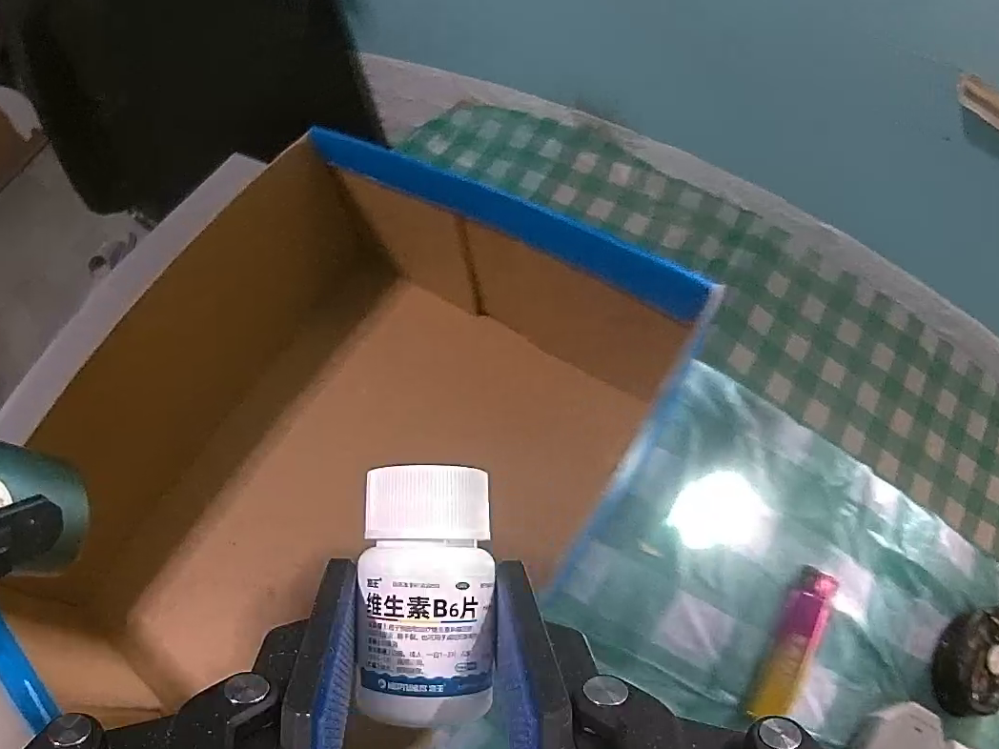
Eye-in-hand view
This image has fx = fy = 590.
**Question:** For this image, determine the depth of the upright white pill bottle at pixel column 426, row 593. A rough figure will do. Answer in a sentence.
**Answer:** It's roughly 10 centimetres from the lens.

**Question:** Estimate the distance from the camera to the checked worktop at pixel column 877, row 483. A rough figure will do. Tell me briefly.
**Answer:** Looks like 25 centimetres.

**Question:** Tell me if the upright white pill bottle at pixel column 426, row 593 is wider than 6 centimetres.
**Answer:** no

